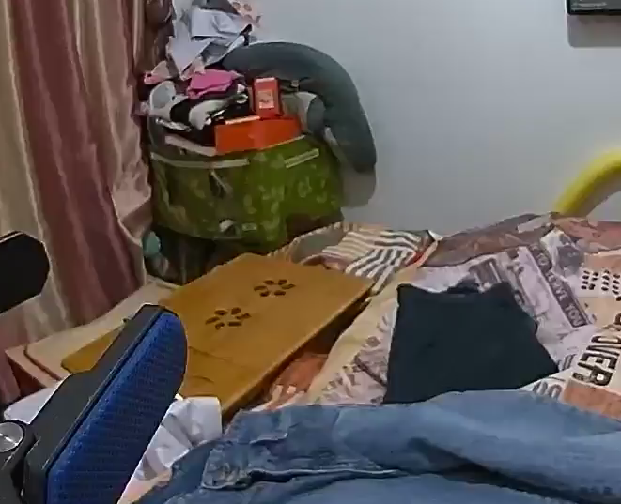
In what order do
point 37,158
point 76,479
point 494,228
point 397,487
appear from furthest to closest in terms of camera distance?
point 37,158 > point 494,228 > point 397,487 > point 76,479

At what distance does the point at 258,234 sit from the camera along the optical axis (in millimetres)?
1840

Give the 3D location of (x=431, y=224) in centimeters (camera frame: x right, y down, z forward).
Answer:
(41.9, -9.3, 198.9)

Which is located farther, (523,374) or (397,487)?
(523,374)

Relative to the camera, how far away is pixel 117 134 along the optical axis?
6.445 ft

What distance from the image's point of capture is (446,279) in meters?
0.961

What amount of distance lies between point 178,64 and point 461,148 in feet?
3.408

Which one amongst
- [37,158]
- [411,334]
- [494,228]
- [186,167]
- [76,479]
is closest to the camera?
[76,479]

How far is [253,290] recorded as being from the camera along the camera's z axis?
1119mm

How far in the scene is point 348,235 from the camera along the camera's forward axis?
140.8 cm

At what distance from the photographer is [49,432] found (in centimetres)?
9.3

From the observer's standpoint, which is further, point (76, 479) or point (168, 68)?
point (168, 68)

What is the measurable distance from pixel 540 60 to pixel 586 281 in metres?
0.983

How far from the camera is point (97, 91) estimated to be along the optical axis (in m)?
1.867

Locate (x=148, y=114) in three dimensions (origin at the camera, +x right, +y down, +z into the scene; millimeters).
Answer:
(-583, -463, 1965)

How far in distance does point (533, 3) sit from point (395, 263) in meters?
0.944

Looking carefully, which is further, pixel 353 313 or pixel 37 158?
pixel 37 158

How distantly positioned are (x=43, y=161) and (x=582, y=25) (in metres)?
1.696

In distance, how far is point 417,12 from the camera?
174.1 cm

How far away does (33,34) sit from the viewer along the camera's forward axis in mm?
1613

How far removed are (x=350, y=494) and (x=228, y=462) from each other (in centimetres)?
17.8

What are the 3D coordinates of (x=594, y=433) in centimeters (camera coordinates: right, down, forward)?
(26.8, 19.0, 50.7)

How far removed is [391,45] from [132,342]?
1.882m
